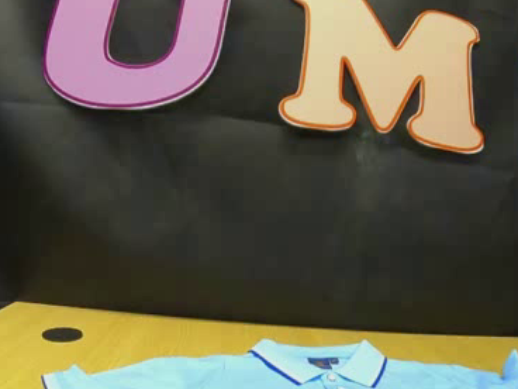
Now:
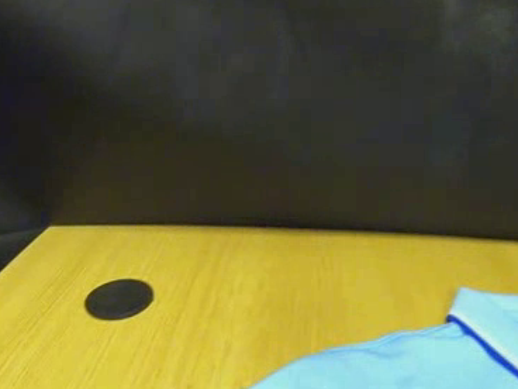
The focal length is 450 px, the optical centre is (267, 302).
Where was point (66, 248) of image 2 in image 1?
[24, 313]
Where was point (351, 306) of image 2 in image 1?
[193, 346]
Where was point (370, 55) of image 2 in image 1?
[219, 205]
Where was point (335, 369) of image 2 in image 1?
[172, 365]
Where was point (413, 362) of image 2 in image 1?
[217, 366]
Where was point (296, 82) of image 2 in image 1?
[176, 220]
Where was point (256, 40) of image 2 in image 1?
[157, 194]
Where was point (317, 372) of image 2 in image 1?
[162, 365]
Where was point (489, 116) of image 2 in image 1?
[292, 239]
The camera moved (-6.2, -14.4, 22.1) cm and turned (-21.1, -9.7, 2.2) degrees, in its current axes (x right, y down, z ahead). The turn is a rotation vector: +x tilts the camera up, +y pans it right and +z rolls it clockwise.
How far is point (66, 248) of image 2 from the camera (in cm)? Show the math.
Match in image 1: (24, 313)
Lens distortion: too large to triangulate
Depth by eye ≈ 40.2 cm
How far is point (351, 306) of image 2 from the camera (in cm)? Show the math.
Match in image 1: (193, 346)
Lens distortion: too large to triangulate
Depth by eye ≈ 32.5 cm
